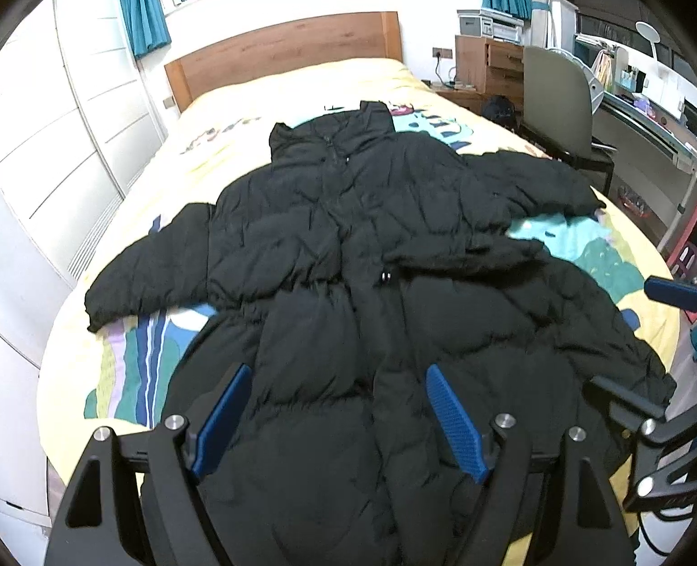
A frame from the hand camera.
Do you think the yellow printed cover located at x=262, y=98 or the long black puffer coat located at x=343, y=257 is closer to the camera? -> The long black puffer coat
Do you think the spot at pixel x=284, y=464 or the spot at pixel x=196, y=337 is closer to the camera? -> The spot at pixel x=284, y=464
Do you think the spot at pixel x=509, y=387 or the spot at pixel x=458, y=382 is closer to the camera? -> The spot at pixel x=458, y=382
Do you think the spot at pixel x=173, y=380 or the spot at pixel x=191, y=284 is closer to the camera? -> The spot at pixel x=173, y=380
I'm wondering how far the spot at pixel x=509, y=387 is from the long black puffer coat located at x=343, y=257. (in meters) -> ~0.231 m
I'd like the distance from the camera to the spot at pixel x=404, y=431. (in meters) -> ~0.189 m
